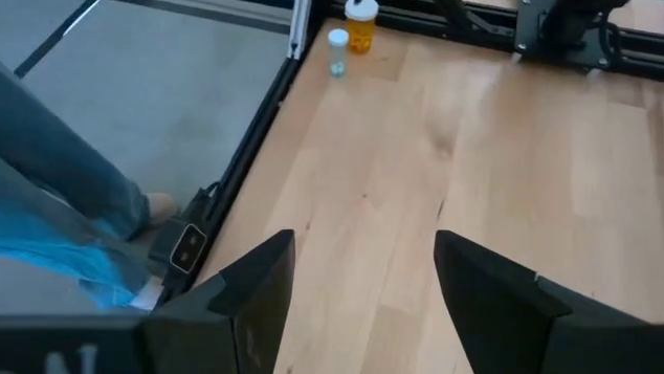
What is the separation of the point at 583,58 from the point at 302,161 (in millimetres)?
418

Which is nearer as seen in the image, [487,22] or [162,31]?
[487,22]

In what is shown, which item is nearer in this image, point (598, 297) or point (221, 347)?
point (221, 347)

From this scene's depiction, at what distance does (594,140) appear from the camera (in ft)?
1.411

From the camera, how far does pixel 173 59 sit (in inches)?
64.25

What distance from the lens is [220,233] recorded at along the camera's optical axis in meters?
0.386

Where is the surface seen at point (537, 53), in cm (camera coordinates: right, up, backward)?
(29.0, 18.8, -47.1)

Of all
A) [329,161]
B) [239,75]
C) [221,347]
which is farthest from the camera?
[239,75]

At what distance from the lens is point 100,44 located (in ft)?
5.510

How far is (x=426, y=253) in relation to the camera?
0.369 metres

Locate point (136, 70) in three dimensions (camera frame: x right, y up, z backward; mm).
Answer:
(-936, 557, -1599)

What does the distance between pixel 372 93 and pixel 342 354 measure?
13.07 inches

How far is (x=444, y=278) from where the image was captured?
3.77 inches

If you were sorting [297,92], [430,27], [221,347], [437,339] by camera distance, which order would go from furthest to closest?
[430,27], [297,92], [437,339], [221,347]

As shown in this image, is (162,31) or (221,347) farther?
(162,31)

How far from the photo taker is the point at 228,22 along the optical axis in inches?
67.73

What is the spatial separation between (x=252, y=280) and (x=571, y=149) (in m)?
0.483

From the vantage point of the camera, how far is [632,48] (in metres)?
0.498

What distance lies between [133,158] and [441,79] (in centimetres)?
131.7

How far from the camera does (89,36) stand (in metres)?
1.711

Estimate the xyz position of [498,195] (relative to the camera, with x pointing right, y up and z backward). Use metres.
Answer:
(0.196, -0.010, -0.399)

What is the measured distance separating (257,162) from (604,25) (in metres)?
0.531

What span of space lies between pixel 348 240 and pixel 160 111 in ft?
4.620
